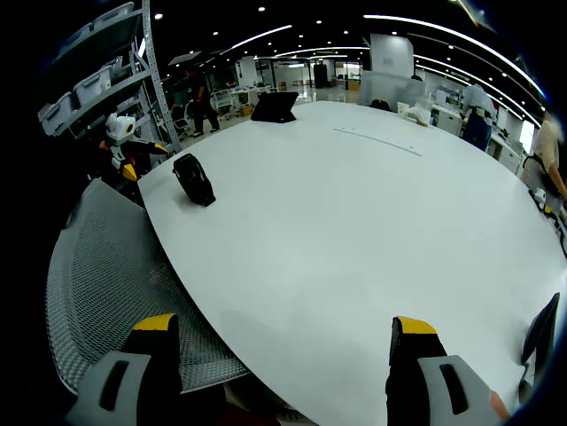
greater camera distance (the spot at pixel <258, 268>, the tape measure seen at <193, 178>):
the tape measure seen at <193, 178>
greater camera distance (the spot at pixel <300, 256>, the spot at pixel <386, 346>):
the spot at pixel <300, 256>
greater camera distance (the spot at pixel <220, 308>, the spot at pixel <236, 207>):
the spot at pixel <236, 207>
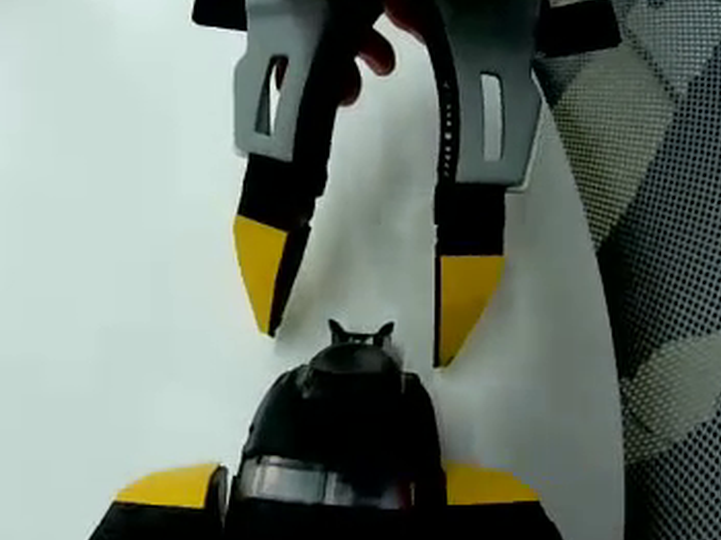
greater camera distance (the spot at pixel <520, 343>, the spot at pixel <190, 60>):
the spot at pixel <190, 60>
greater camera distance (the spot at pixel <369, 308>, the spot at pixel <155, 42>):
the spot at pixel <155, 42>
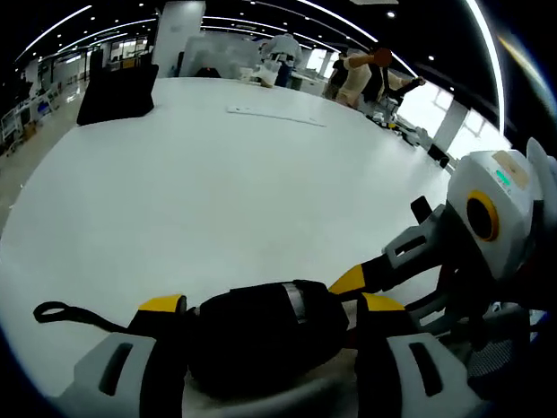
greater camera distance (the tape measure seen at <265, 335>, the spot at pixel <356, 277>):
the spot at pixel <356, 277>
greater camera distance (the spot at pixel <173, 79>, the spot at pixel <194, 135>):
the spot at pixel <173, 79>
